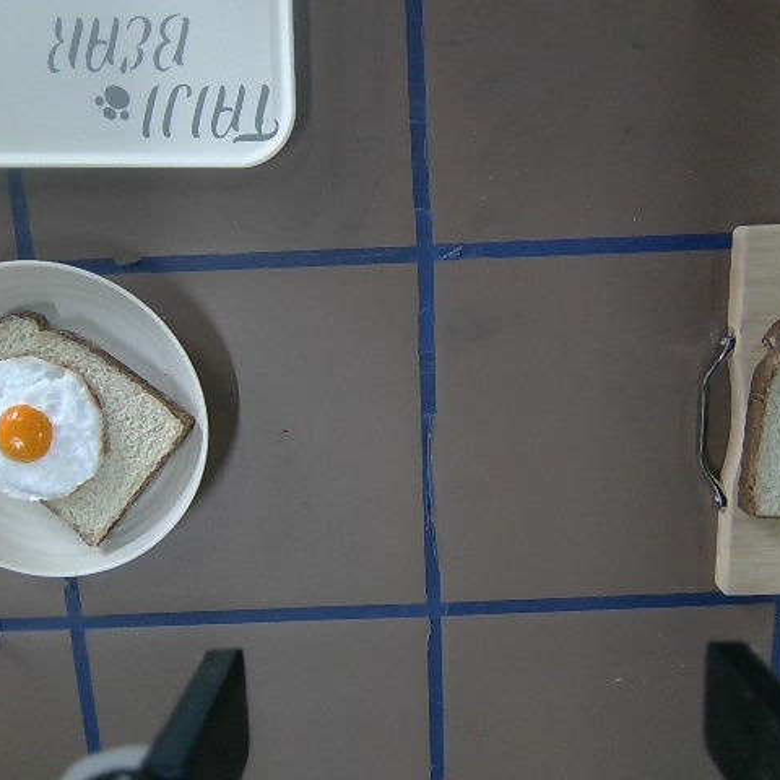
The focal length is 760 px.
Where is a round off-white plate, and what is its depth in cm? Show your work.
Location: (15, 535)
Endpoints: (49, 264), (49, 576)
Apparent size = 576 − 264 = 312 px
Physical size ≈ 19.8 cm
Depth = focal length × physical size / apparent size = 760 × 19.8 / 312 = 48.2 cm
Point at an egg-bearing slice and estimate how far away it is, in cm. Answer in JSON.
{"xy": [26, 426], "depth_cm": 45.6}
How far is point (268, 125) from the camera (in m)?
0.447
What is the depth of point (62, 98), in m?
0.443
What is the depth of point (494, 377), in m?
0.480
